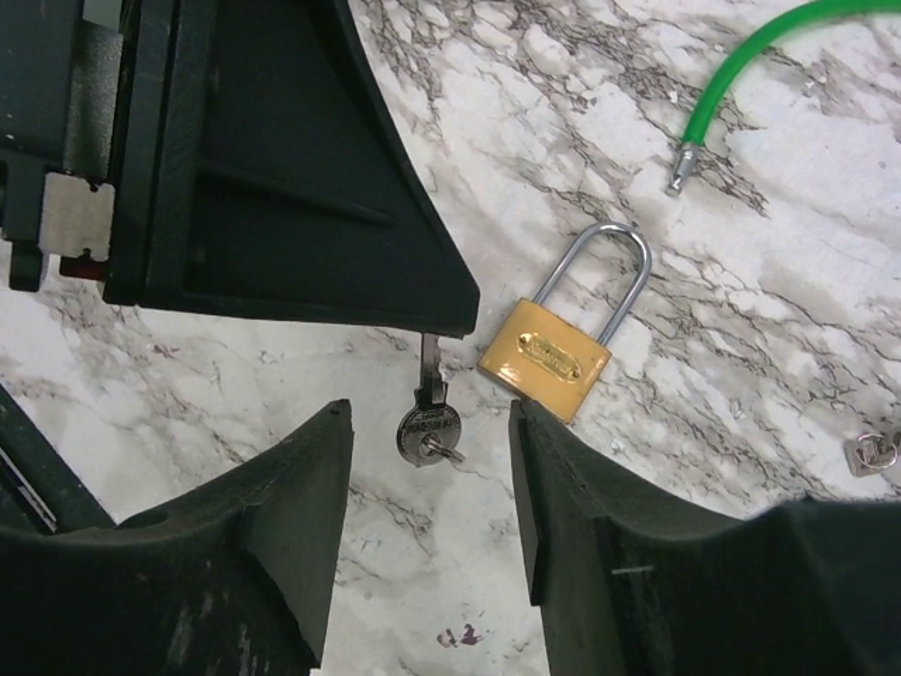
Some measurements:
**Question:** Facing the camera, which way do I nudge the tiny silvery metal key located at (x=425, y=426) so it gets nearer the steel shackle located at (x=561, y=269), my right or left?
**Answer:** left

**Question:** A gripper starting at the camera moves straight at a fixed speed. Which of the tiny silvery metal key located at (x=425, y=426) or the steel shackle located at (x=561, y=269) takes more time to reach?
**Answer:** the steel shackle

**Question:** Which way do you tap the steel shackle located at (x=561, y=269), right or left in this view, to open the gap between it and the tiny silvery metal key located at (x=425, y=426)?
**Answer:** right

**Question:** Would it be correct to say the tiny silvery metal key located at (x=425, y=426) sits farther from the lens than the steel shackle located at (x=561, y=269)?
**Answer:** no

